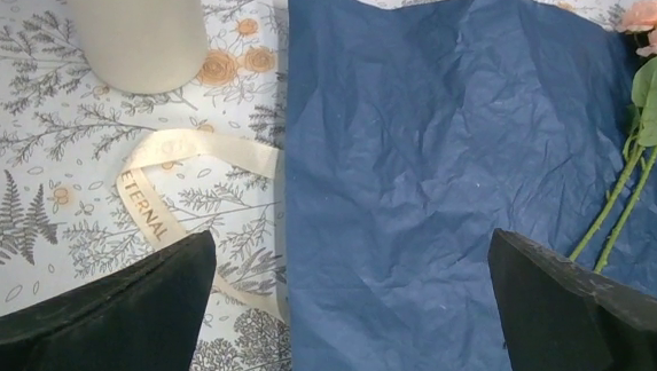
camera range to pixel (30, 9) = 44.0 centimetres.
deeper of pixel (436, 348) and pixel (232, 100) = Pixel (232, 100).
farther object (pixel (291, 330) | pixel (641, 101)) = Pixel (641, 101).
